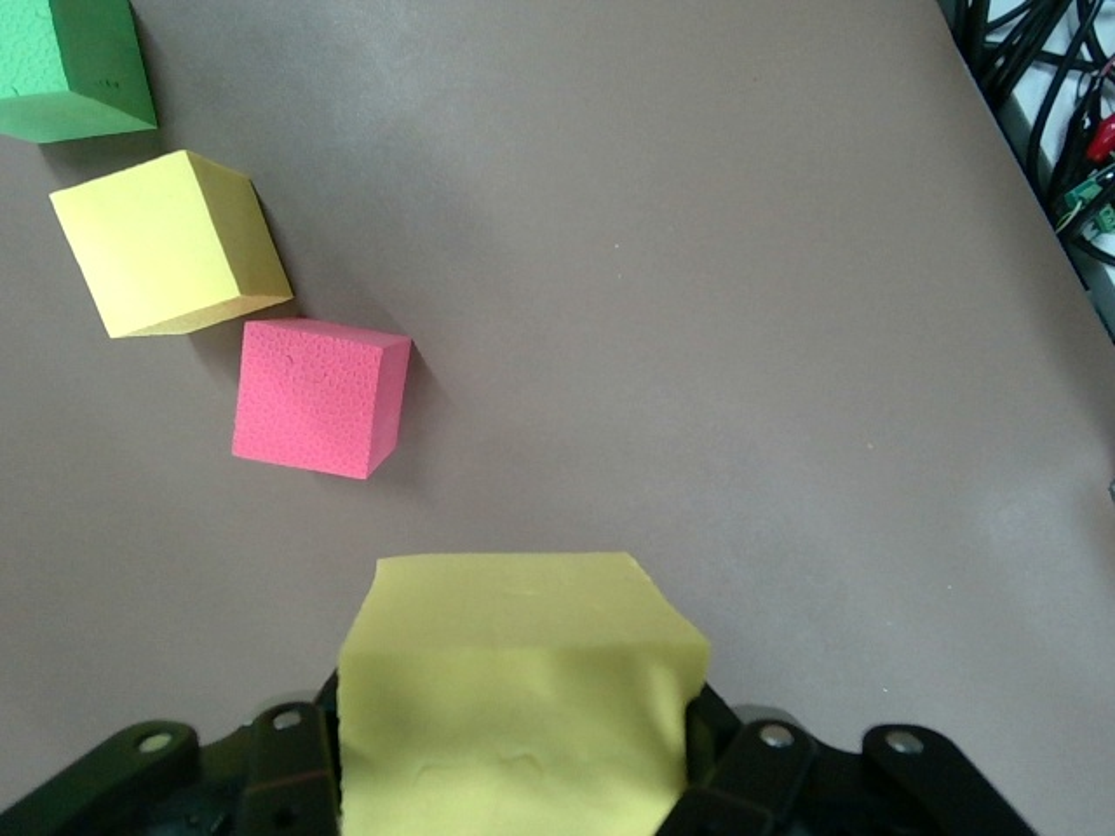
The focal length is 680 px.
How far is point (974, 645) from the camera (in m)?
0.39
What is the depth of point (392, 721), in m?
0.11
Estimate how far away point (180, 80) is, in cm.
32.1
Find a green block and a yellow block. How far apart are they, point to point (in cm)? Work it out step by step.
Green block: pixel (72, 61), depth ≈ 27.1 cm
Yellow block: pixel (516, 687), depth ≈ 11.3 cm
Offset in the image plane ≈ 27.0 cm
Depth offset = 27.1 - 11.3 = 15.8 cm
Straight-line distance = sqrt(offset in the image plane^2 + depth offset^2) = sqrt(27.0^2 + 15.8^2) = 31.3 cm
